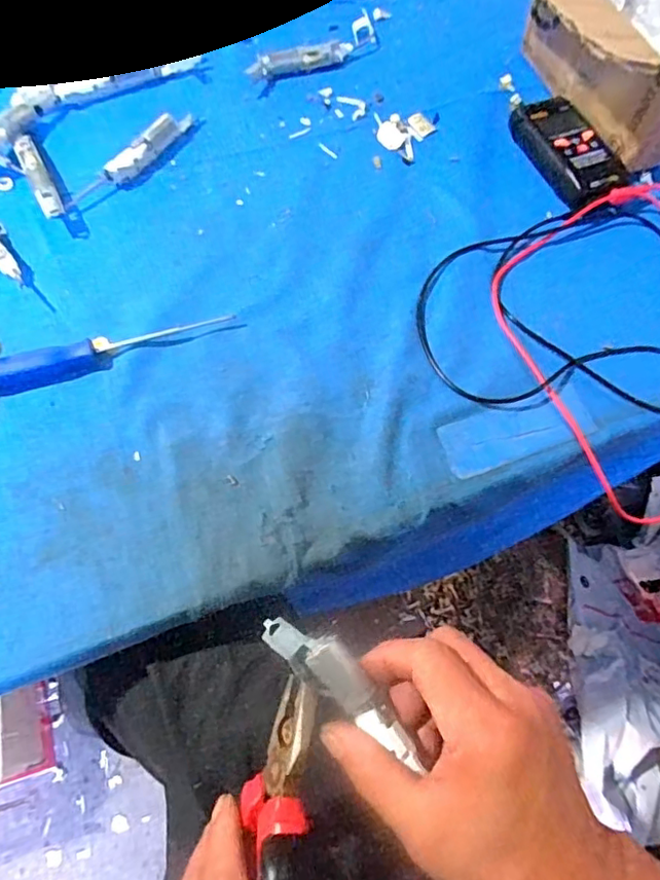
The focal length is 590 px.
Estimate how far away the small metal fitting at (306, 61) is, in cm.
56.5
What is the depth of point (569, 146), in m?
0.511
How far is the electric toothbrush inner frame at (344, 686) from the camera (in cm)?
29.4
